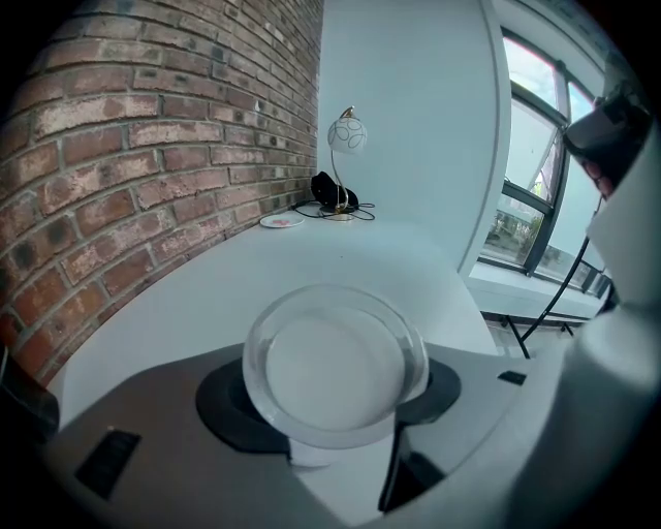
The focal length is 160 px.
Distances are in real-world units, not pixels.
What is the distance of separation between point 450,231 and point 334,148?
2.905 feet

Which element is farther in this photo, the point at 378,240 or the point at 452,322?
the point at 378,240

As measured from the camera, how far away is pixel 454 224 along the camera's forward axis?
0.83 meters

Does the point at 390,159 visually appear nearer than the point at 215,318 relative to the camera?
No

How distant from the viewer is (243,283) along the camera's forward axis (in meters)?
0.25

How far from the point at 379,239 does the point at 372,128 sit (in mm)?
727

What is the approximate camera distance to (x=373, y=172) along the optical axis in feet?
2.67

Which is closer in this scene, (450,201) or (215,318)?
(215,318)

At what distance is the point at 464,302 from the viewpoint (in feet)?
0.73

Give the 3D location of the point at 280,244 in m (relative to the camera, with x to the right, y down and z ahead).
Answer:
(-0.125, -0.043, 0.382)

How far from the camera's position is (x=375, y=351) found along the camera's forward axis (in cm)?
8.0

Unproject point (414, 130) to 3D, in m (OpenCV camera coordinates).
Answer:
(0.467, -0.724, 0.648)

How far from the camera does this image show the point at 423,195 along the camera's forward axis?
80.4cm

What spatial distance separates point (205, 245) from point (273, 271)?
0.732ft

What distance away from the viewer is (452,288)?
0.26 m

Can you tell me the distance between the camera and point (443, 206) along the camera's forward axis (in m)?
0.80

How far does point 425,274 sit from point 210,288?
409 millimetres

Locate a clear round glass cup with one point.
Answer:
(336,365)
